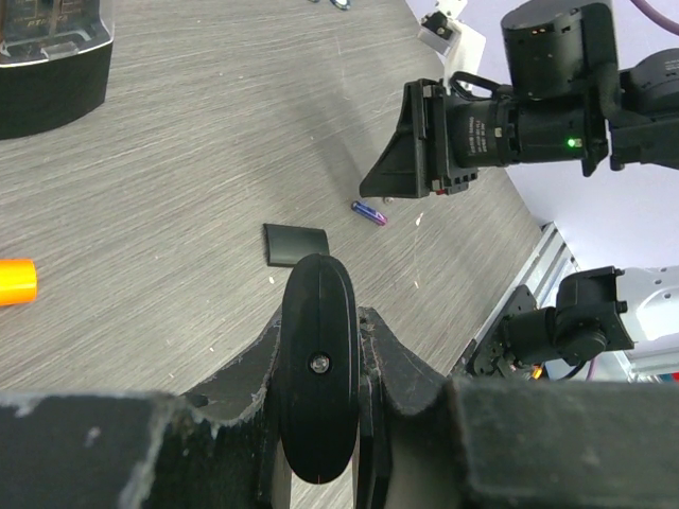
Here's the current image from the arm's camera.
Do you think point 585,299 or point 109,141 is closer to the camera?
Point 109,141
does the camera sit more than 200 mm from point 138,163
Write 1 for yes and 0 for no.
1
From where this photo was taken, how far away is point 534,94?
334 mm
